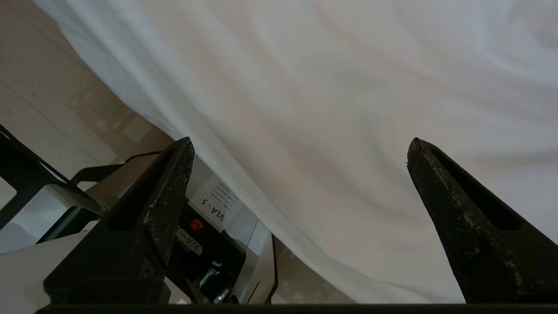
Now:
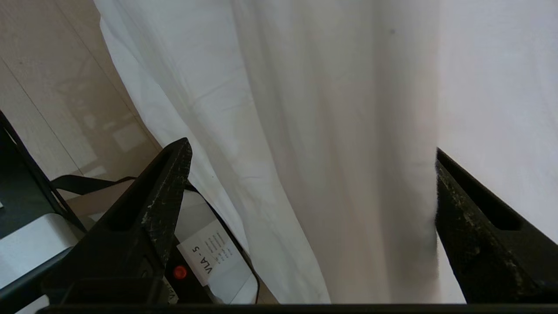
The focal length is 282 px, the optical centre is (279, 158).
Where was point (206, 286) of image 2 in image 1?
[223, 231]
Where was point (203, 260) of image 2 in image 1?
[213, 209]
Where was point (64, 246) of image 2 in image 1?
[65, 207]
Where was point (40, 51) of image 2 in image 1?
[45, 79]
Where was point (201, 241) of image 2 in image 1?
[207, 193]
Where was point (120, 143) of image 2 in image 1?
[131, 137]
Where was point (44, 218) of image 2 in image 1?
[44, 189]
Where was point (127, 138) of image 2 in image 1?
[135, 131]
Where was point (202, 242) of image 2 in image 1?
[208, 194]
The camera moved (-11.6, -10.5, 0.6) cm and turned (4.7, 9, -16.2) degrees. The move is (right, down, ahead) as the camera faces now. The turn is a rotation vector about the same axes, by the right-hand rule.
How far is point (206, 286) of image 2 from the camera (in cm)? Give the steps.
In image 1: (223, 231)
Lens distortion: small
With the camera's turn undone = (223, 231) rotated by (-4.7, -9, 16.2) degrees = (150, 234)
Shift in x = 150 - 206 = -56 px
Pixels from centre = 150 - 279 = -129 px
Depth = (focal length * move right - pixels from centre * move ahead) / shift = (282 * (-11.6) - (-129) * 0.6) / (-56) = (-3271.2 - (-77.4)) / (-56) = -3193.8 / (-56) = 57.0 cm
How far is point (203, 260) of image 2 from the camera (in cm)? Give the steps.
In image 1: (213, 209)
Lens distortion: small
With the camera's turn undone = (213, 209) rotated by (-4.7, -9, 16.2) degrees = (147, 208)
Shift in x = 147 - 203 = -56 px
Pixels from centre = 147 - 279 = -132 px
Depth = (focal length * move right - pixels from centre * move ahead) / shift = (282 * (-11.6) - (-132) * 0.6) / (-56) = (-3271.2 - (-79.2)) / (-56) = -3192 / (-56) = 57.0 cm
